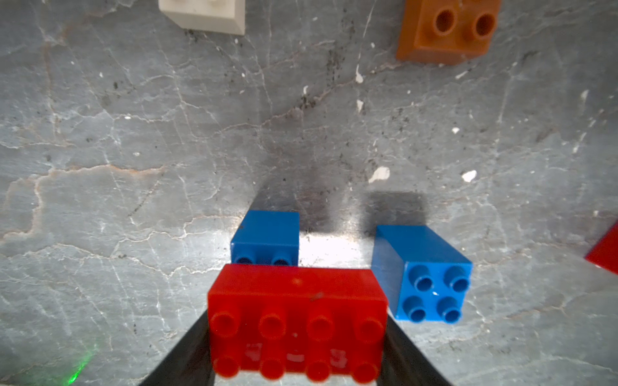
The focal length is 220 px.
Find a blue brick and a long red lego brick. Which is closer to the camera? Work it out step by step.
Blue brick: pixel (265, 235), depth: about 10.4 cm
Long red lego brick: pixel (297, 300), depth: about 7.7 cm
Depths: 7.7 < 10.4
Answer: long red lego brick
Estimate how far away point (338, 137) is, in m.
0.12
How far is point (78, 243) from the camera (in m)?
0.14
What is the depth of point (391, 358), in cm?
7.6
